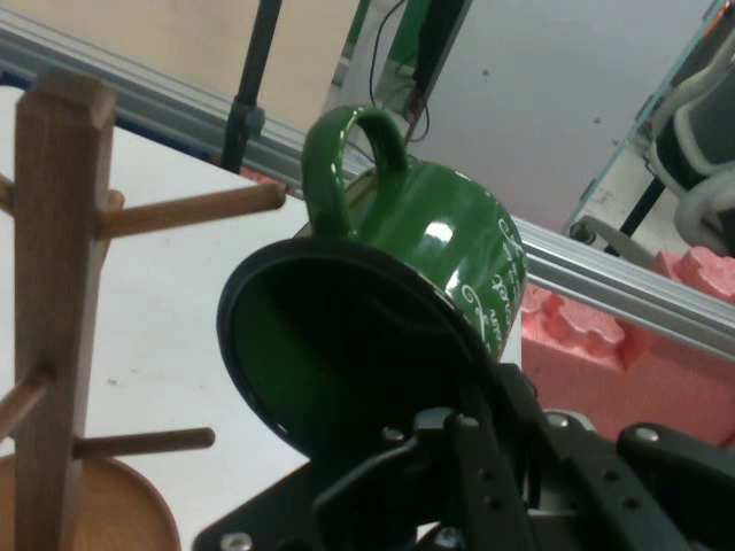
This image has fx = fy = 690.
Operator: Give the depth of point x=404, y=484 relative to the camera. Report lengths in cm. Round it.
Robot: Around 14 centimetres.
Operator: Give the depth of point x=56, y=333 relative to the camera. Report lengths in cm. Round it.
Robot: Around 23 centimetres.
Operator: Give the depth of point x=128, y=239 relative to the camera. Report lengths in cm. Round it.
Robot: Around 62 centimetres.
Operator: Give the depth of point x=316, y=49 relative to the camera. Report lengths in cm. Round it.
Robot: Around 95 centimetres.
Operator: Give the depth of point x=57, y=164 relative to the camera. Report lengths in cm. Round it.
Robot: Around 19 centimetres.
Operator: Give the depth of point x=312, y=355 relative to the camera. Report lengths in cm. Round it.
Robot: Around 22 centimetres.
